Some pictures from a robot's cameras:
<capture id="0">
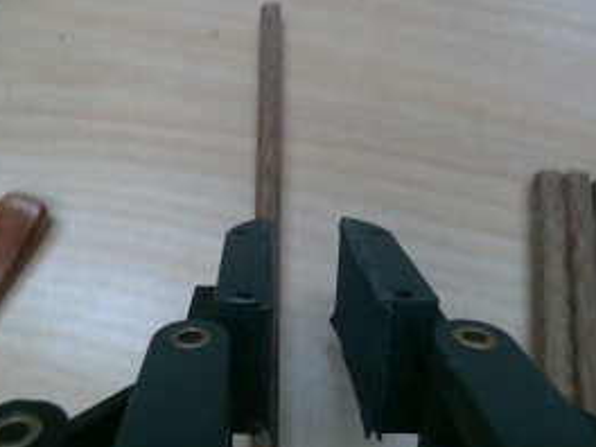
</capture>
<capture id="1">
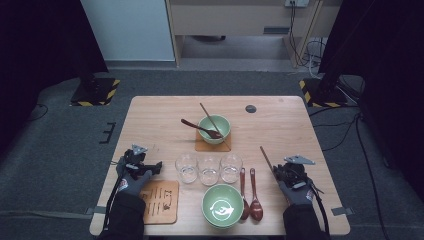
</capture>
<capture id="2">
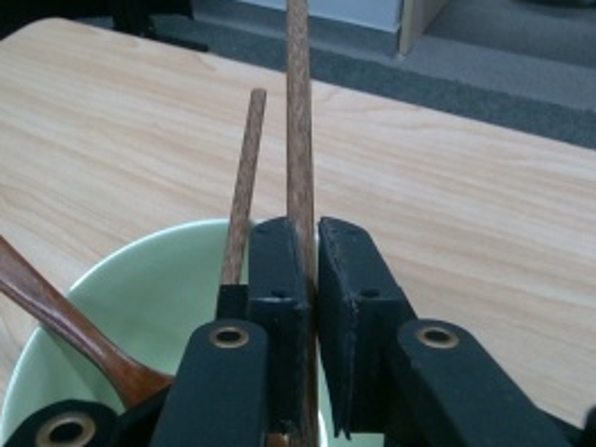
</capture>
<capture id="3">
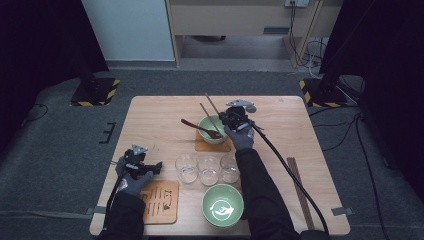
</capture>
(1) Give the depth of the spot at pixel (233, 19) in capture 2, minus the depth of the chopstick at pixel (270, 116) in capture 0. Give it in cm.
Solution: 150.6
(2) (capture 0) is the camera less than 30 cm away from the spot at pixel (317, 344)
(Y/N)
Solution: Y
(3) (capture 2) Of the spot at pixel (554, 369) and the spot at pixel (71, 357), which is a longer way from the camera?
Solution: spot at pixel (554, 369)
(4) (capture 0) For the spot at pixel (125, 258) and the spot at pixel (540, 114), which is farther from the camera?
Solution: spot at pixel (540, 114)
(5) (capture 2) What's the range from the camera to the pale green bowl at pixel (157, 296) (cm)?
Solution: 18.2
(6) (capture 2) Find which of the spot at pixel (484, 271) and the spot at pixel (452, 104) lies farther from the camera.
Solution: spot at pixel (452, 104)
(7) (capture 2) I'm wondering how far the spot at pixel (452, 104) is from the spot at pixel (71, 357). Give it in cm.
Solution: 128.8
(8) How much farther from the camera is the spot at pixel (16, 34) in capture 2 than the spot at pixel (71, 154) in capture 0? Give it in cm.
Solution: 27.9
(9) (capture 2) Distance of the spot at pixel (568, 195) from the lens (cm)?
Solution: 27.1
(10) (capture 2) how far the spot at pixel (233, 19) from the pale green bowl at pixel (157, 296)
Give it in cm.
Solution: 165.5
